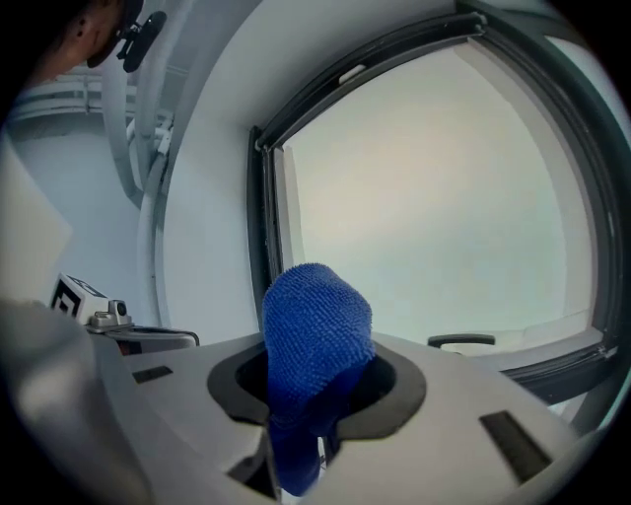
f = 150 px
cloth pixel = (314, 339)
